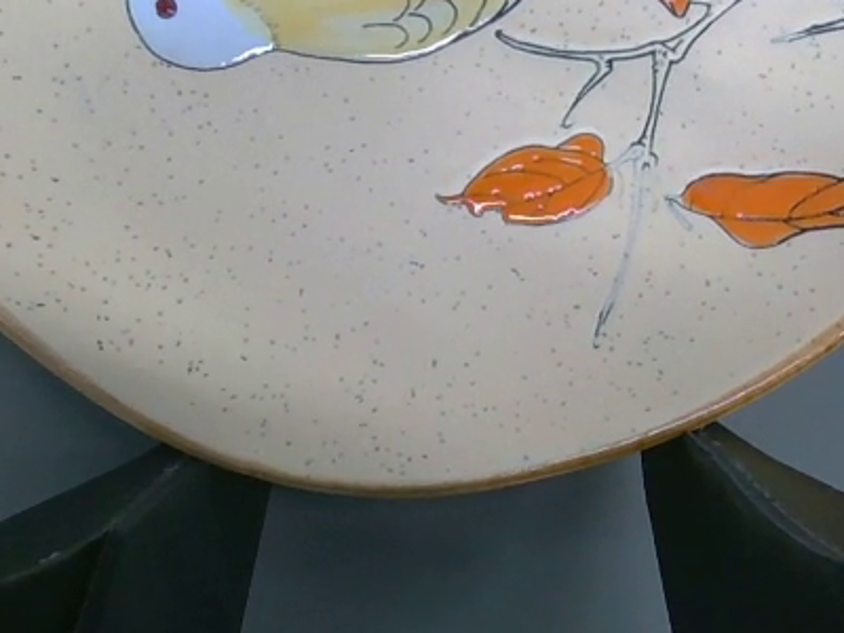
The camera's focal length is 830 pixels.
[request] If the hand keeps moving straight where it points, how far until the fingertips are level with the cream bird-painted plate at (404, 144)?
(a) 4.6 centimetres (b) 2.2 centimetres (c) 9.4 centimetres
[reply] b
